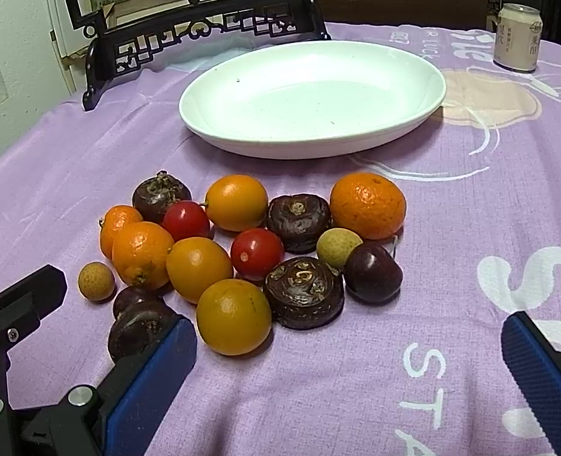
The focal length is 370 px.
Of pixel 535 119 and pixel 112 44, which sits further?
pixel 112 44

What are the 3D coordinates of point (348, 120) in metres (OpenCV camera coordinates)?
(0.060, -0.097, 0.318)

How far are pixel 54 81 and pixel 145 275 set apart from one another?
143.9 centimetres

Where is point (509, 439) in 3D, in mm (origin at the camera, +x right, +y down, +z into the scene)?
(94, 96, 118)

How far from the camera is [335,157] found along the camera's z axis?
0.948ft

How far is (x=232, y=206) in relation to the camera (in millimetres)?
225

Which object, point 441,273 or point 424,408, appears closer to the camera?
point 424,408

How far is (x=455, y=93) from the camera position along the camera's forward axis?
35.0 centimetres

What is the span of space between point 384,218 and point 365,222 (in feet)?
0.04

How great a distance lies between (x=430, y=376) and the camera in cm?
15.3

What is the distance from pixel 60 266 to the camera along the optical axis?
24.7cm

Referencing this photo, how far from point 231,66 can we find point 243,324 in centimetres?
33.8

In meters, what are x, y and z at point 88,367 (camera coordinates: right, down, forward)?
(-0.116, 0.081, 0.184)

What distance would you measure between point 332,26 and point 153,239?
56.0 centimetres

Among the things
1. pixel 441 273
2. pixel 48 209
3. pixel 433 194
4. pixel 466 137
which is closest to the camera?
pixel 441 273

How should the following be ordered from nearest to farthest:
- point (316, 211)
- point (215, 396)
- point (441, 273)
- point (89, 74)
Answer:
point (215, 396), point (441, 273), point (316, 211), point (89, 74)

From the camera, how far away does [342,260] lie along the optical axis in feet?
0.64

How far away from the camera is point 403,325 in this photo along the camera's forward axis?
17.4cm

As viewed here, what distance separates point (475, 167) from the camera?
0.25m

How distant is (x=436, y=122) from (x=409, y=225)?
14.2 centimetres

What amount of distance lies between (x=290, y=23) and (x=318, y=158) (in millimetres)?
366

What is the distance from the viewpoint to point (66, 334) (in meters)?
0.20

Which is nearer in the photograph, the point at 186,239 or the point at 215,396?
the point at 215,396
